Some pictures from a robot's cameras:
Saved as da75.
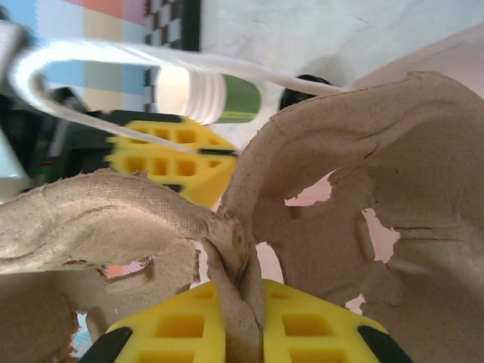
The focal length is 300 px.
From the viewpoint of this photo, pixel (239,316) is 6.1 centimetres away.
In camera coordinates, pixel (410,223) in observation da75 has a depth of 11.7 centimetres.
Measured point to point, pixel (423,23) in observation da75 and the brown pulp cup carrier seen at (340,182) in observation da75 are 30.6 centimetres apart.
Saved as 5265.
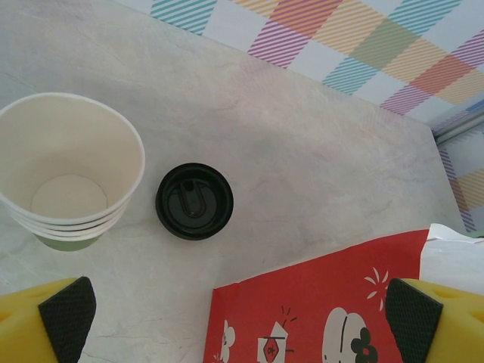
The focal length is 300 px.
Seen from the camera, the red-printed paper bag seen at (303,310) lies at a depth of 20.5 centimetres.
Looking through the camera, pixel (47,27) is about 38.1 centimetres away.
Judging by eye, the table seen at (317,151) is 52.9 centimetres from the camera.
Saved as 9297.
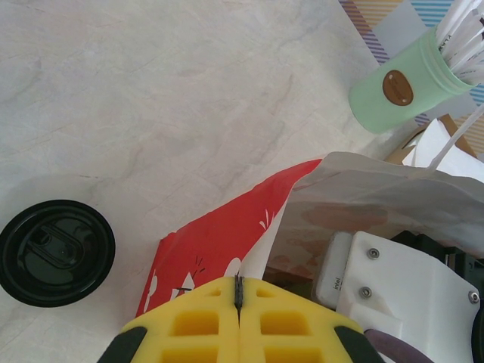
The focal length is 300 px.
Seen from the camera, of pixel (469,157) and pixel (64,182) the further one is pixel (469,157).
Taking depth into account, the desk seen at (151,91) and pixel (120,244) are 18.9 centimetres apart.
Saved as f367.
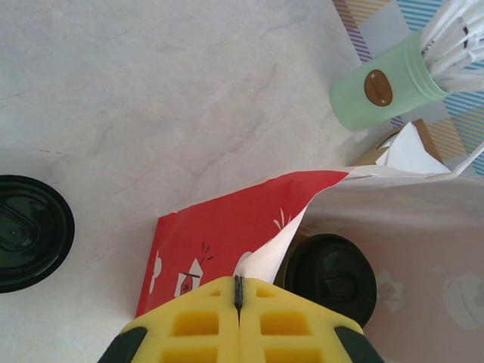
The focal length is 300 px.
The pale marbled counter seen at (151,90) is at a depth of 35.1 centimetres.
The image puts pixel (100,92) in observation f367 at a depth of 32.0 centimetres.
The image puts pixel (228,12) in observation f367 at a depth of 44.1 centimetres.
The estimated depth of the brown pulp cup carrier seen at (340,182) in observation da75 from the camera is 11.4 centimetres.
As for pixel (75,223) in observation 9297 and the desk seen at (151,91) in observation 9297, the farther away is the desk seen at (151,91) in observation 9297.
